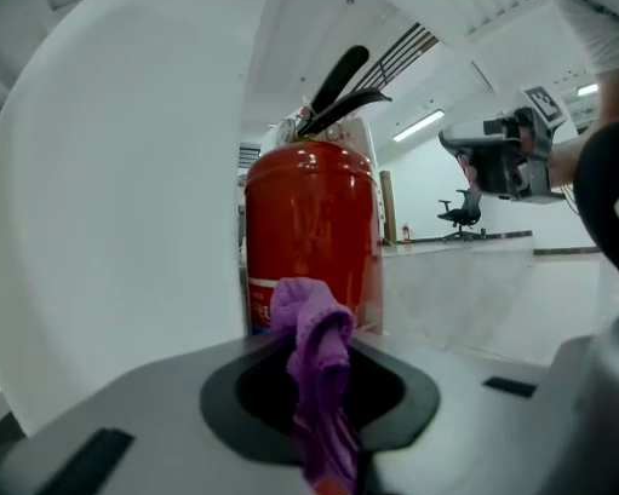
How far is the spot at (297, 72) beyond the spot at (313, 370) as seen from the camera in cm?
approx. 387.0 centimeters
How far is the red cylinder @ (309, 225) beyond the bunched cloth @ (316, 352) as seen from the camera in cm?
approx. 3.4 centimeters
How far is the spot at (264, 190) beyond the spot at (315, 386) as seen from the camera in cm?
approx. 4.6 centimeters
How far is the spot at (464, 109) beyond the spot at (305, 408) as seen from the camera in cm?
approx. 210.0 centimeters
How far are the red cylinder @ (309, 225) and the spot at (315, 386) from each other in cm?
approx. 9.3 centimeters
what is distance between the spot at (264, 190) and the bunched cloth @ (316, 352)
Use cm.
approx. 10.9 centimeters
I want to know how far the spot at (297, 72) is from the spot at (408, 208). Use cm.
approx. 489.9 centimeters
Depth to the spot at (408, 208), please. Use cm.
approx. 364.5 centimeters
